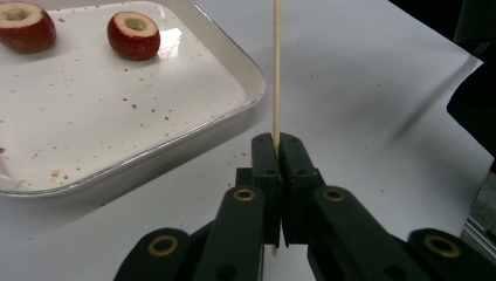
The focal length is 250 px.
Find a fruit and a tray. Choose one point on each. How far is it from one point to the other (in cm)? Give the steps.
Fruit: at (133, 34), depth ≈ 15.1 cm
Tray: at (97, 108), depth ≈ 13.9 cm
Gap across the image ≈ 4.8 cm
Depth gap = 15.1 − 13.9 = 1.2 cm
Total distance = √(gap across the image² + depth gap²) = √(4.8² + 1.2²) = 4.9 cm
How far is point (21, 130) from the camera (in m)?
0.122
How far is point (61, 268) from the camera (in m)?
0.098
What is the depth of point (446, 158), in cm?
19.9
